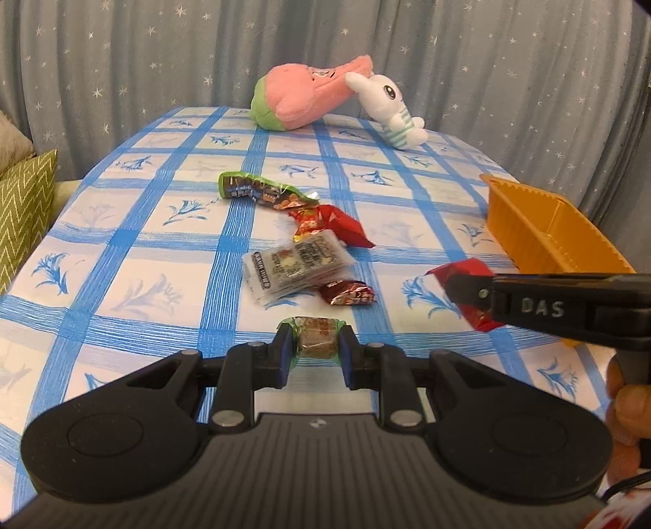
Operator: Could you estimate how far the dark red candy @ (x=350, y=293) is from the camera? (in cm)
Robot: about 22.3 cm
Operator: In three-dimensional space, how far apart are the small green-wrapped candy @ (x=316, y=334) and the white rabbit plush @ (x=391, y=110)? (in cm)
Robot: about 47.5 cm
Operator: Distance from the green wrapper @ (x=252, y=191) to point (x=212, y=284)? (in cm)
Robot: about 12.4 cm
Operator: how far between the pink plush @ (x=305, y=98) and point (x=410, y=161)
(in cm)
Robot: about 21.5 cm
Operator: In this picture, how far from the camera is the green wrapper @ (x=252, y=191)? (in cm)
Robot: about 31.4 cm
